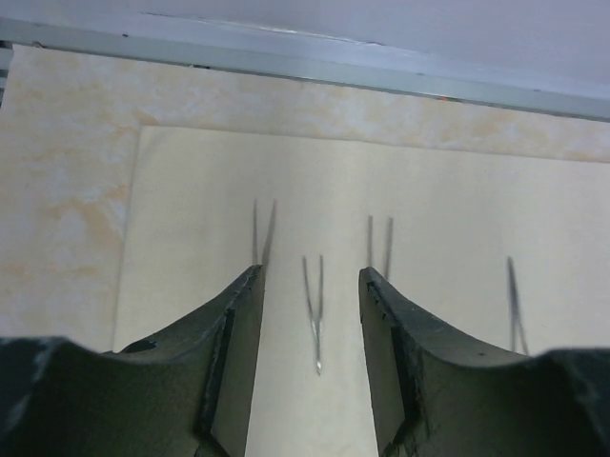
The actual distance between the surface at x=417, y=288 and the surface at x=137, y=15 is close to 36cm.
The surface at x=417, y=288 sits 34cm from the camera.
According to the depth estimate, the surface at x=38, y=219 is 32cm from the camera.
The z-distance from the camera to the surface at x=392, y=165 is 36cm.
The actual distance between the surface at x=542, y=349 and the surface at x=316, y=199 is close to 25cm.
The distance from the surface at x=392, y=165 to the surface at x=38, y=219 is 32cm.
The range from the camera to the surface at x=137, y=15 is 34cm.
